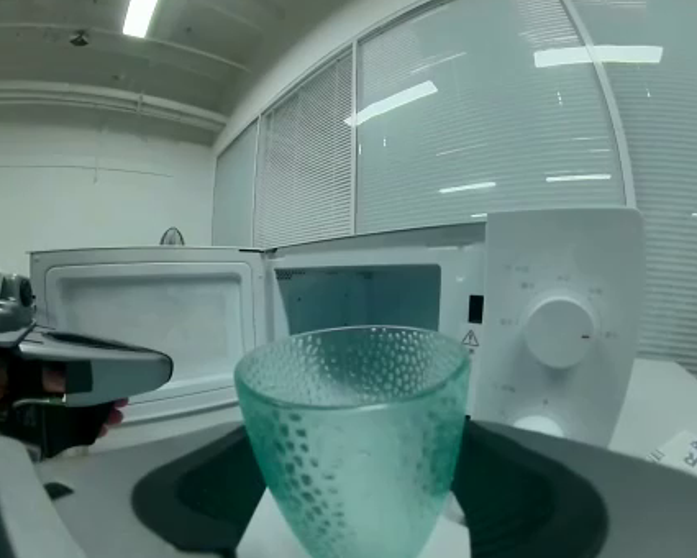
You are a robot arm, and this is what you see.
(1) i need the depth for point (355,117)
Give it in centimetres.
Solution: 120.3 centimetres
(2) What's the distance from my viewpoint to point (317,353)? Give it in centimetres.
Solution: 10.0 centimetres
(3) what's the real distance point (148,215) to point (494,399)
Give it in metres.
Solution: 3.222 metres
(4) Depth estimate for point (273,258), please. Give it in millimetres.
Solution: 396 millimetres
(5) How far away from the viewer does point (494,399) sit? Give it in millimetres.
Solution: 136 millimetres
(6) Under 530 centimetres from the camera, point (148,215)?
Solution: Yes
